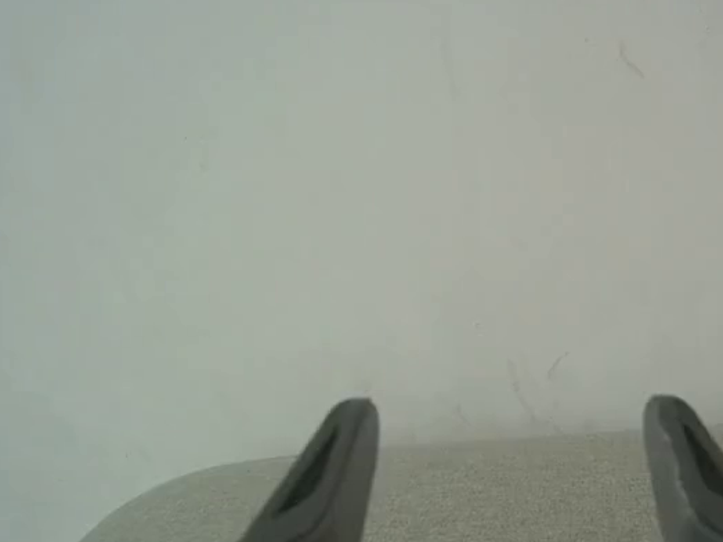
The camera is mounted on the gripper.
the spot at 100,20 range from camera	0.586 metres.
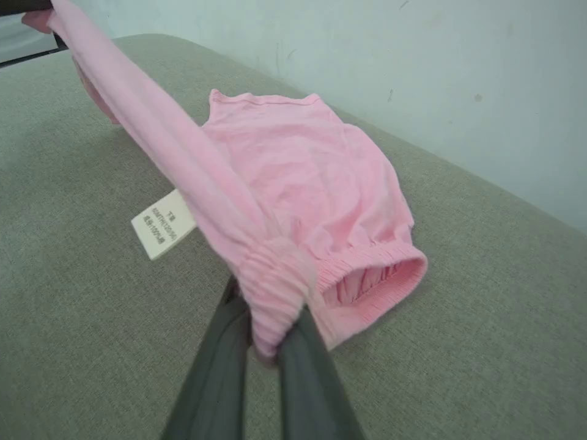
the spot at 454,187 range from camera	0.358 metres.
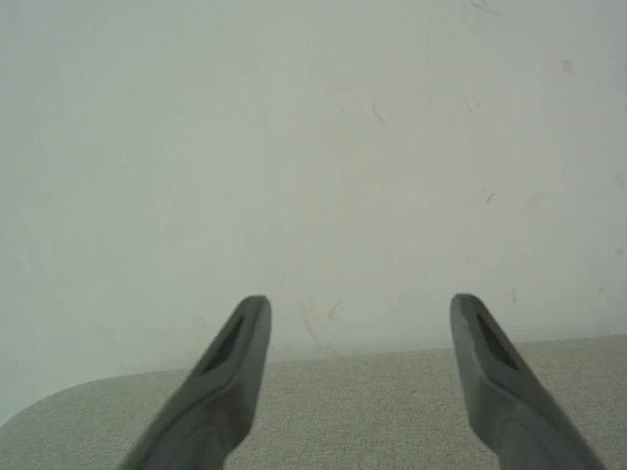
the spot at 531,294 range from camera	0.530 metres.
